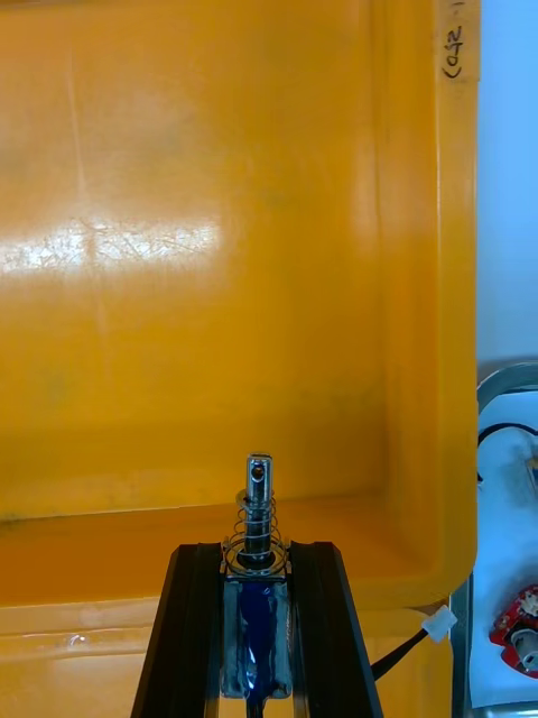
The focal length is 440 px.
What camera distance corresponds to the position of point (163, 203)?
22.8 cm

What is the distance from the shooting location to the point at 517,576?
266 millimetres

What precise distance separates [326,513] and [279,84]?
0.227 m

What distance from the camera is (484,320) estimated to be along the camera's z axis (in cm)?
24.0

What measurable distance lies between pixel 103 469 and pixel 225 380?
0.089m

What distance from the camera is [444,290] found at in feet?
0.560

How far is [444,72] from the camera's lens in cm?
15.6

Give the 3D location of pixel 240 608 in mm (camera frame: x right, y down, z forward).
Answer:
(-4, 53, 90)

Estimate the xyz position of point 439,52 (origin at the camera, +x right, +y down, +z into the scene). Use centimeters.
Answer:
(6.5, -10.5, 15.5)

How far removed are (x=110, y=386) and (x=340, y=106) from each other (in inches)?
7.50

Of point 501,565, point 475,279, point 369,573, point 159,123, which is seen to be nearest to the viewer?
point 475,279

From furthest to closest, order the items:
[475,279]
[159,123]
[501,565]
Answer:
[501,565] > [159,123] > [475,279]

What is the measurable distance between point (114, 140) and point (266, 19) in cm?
9.5

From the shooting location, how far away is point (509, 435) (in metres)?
0.250

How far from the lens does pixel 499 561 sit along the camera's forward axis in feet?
0.867

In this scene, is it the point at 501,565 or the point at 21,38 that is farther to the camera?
the point at 501,565

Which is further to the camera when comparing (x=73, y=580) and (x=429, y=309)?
(x=73, y=580)

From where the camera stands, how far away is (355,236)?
0.231 m

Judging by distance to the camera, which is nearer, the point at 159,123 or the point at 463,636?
the point at 159,123

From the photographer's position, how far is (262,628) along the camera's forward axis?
0.290 ft

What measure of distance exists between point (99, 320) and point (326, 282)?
12.4cm

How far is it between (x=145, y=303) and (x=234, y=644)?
179mm

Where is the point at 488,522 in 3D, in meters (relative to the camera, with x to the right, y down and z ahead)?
(0.137, 0.104, 0.260)
